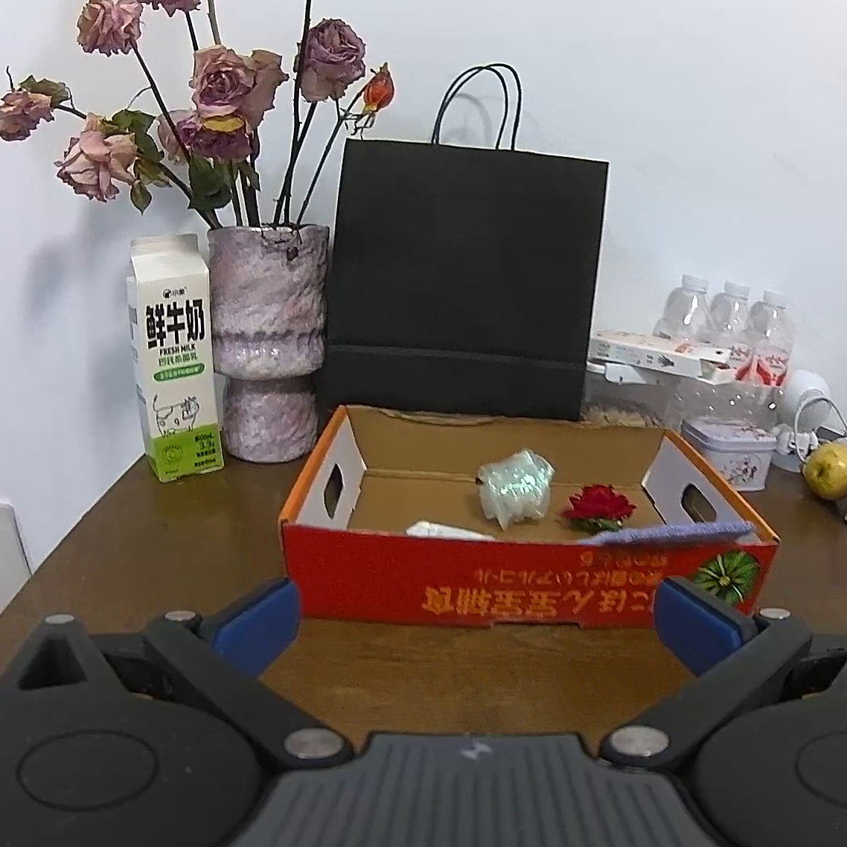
Q: Let's figure out how wide the black paper bag is. Report lengths in mm.
A: 253
Q: How far is it from the black paper bag @ (462, 279) over to the red cardboard box @ (379, 470)? Report lengths in mm.
A: 204
Q: I'd like the distance from the camera to the red cardboard box. Report lengths in mm.
A: 546
